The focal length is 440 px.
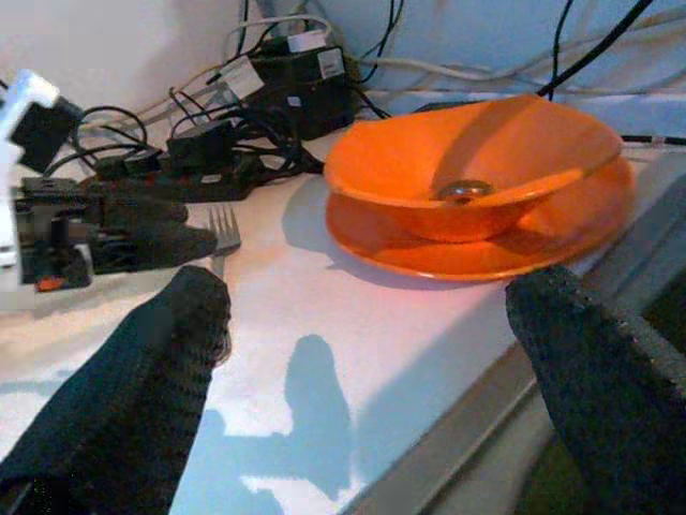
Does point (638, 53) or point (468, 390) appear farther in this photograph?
point (638, 53)

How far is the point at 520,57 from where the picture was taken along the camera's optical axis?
0.432m

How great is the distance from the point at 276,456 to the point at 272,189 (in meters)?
0.327

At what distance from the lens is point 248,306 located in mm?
290

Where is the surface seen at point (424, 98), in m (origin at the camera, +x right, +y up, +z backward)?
(0.103, 0.206, -0.540)

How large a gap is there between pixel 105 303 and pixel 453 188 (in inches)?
11.41

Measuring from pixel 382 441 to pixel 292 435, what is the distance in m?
0.042

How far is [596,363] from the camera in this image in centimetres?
7.1

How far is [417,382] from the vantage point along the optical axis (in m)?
0.209

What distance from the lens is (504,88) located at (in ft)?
1.490

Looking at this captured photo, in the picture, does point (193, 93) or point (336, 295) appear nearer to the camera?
point (336, 295)

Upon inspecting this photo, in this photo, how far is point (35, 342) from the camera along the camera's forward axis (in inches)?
12.13

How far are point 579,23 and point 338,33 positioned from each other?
0.353m

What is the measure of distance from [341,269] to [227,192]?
0.212 metres

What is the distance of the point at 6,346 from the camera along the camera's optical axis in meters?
0.315

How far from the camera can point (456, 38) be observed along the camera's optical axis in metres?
0.481

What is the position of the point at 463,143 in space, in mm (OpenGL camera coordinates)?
(102, 99, -361)

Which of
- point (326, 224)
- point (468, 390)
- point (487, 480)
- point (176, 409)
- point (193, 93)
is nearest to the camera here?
point (176, 409)

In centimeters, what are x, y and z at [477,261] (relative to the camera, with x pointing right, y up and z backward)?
(8.4, 0.0, -26.8)

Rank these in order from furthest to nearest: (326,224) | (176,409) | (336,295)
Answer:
1. (326,224)
2. (336,295)
3. (176,409)

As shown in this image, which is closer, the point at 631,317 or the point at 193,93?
the point at 631,317

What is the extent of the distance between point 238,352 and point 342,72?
46.8 cm

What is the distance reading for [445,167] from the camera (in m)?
0.362
